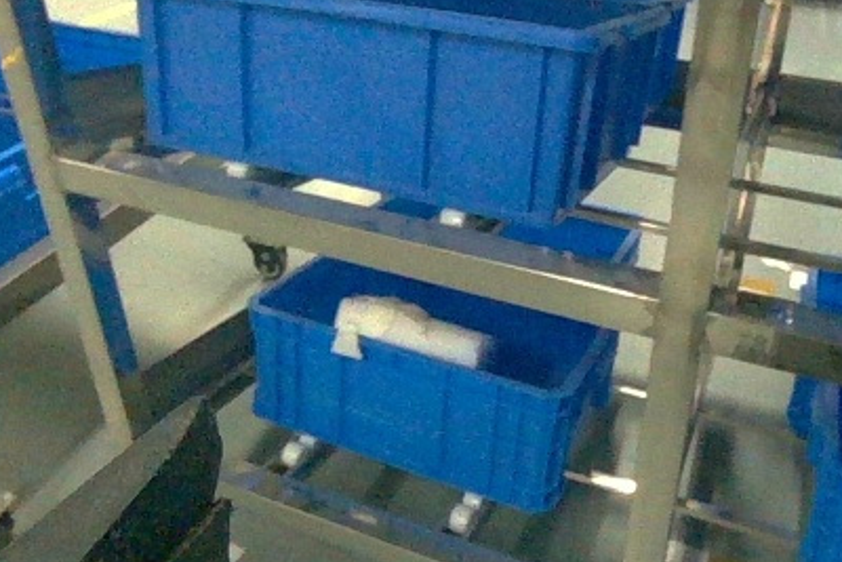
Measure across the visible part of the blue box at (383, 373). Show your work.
True span ≈ 40.1 cm
Edge pixels: (258, 342), (577, 422)
Apparent span = sqrt((577 - 258)^2 + (422 - 342)^2) = 329 px
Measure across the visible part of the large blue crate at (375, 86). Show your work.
True span ≈ 45.6 cm
Edge pixels: (147, 60), (613, 115)
Apparent span = sqrt((613 - 147)^2 + (115 - 60)^2) = 469 px
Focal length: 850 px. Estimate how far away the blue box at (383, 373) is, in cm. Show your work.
Depth = focal length * true span / apparent span = 850 * 40.1 / 329 = 103.6 cm
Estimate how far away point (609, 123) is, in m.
0.821
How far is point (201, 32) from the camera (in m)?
0.799
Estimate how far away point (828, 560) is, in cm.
88.2
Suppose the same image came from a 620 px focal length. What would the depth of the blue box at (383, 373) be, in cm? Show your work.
Depth = focal length * true span / apparent span = 620 * 40.1 / 329 = 75.6 cm
